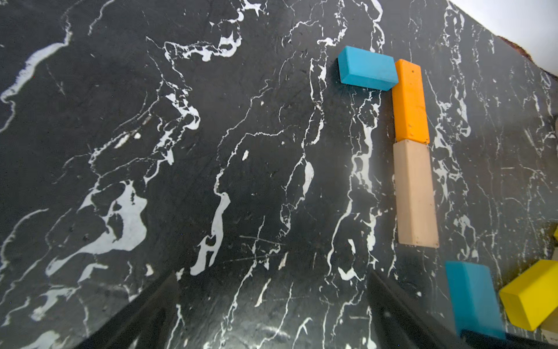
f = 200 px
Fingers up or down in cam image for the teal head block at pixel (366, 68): Up.
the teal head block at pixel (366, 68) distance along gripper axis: 150 mm.
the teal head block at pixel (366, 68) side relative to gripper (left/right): Right.
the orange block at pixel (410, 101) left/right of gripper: Right.
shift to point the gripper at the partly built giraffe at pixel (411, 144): Right 131 mm / up 24 mm.
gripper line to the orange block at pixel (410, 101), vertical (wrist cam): Up 56 mm.
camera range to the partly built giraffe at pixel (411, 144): 185 mm.
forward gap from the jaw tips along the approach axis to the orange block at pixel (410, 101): 145 mm.
